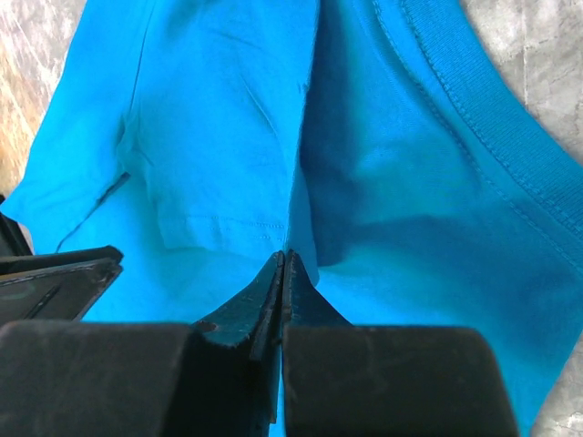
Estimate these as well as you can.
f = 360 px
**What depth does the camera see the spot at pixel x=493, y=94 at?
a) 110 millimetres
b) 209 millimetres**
a)

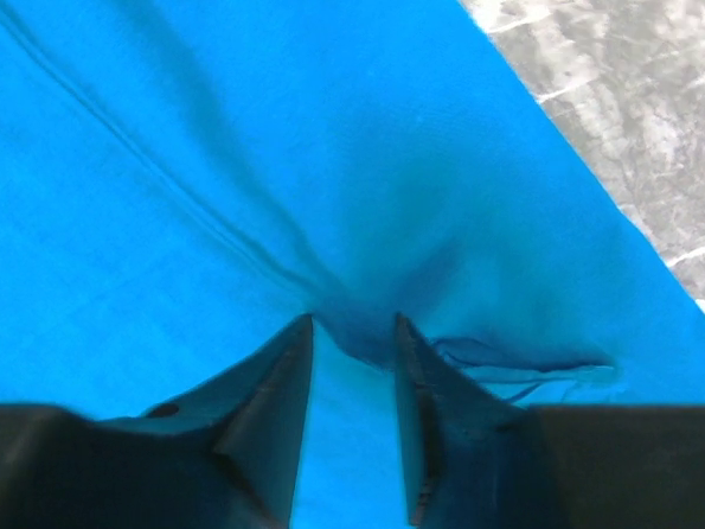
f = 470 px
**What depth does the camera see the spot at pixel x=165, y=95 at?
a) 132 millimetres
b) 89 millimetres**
a)

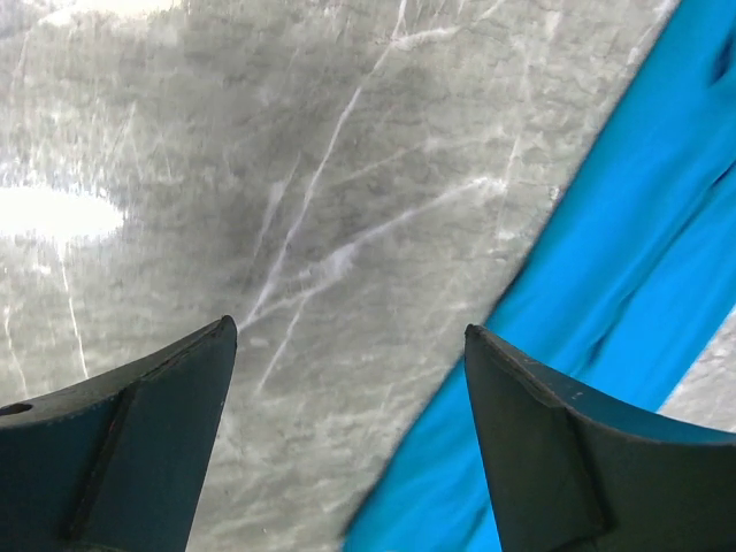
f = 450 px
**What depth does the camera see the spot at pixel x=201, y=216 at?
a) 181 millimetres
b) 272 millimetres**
a)

